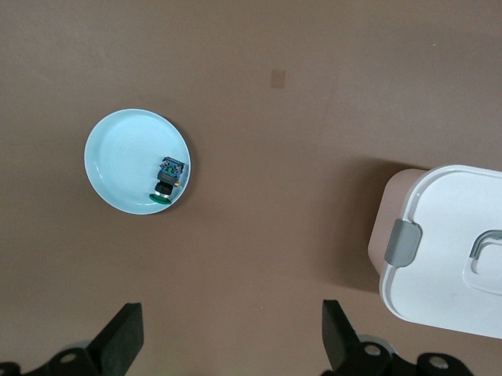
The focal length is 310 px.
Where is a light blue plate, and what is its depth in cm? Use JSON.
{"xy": [128, 144], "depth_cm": 53.3}
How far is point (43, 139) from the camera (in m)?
0.53
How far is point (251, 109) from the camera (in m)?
0.52
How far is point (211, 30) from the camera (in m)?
0.49
